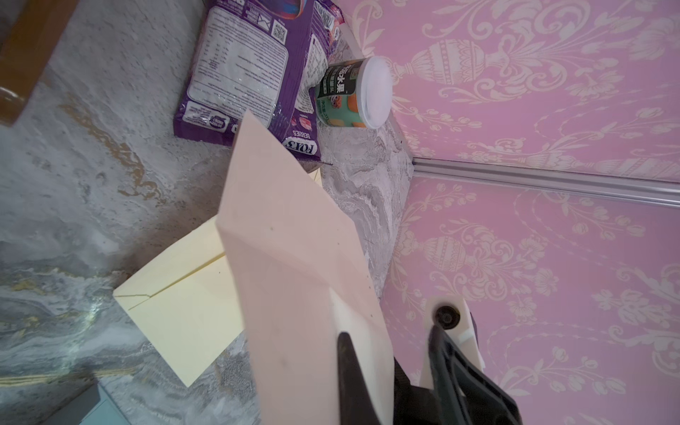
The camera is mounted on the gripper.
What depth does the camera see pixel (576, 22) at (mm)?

245 millimetres

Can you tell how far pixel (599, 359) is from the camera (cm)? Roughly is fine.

43 centimetres

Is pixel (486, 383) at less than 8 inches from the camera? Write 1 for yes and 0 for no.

1

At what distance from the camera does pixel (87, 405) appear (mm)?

146 millimetres

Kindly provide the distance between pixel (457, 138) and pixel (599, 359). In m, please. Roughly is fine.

0.46 metres

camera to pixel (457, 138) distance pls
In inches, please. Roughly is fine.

20 inches

